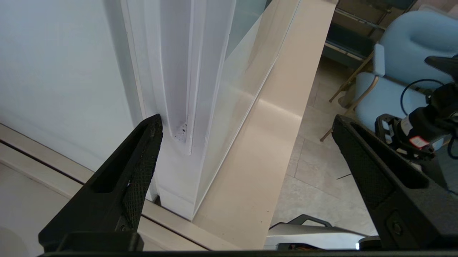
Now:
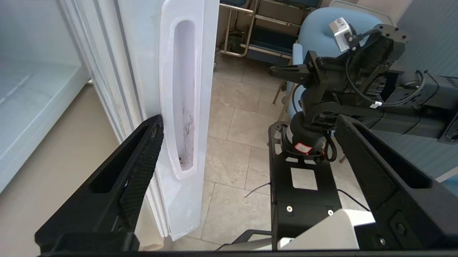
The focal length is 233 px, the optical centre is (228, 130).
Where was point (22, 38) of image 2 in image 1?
out of view
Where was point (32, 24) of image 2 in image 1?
out of view
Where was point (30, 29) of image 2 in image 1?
out of view
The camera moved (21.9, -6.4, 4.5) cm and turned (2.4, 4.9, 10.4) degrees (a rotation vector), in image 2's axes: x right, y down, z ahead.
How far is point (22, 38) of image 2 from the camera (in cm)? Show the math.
Same point in image 1: out of view, so can't triangulate
Depth ~ 39.0 cm
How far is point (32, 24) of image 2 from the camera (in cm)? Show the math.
Same point in image 1: out of view, so can't triangulate
Depth ~ 37.3 cm
